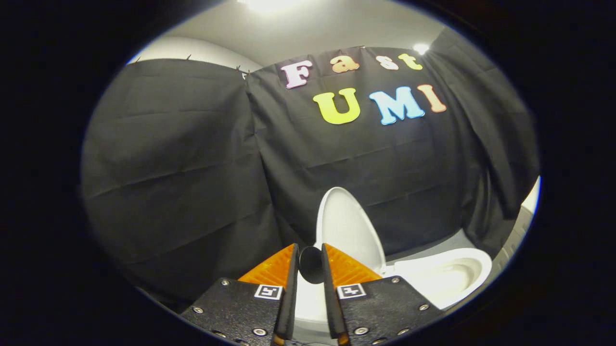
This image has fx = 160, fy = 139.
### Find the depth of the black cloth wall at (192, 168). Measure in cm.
About 60.9 centimetres

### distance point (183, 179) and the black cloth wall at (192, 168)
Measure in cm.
About 8.4 centimetres

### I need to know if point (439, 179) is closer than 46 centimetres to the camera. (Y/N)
N

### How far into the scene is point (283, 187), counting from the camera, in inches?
About 43.1 inches

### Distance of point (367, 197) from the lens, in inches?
About 41.2 inches

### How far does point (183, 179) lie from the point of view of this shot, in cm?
About 55.2 centimetres

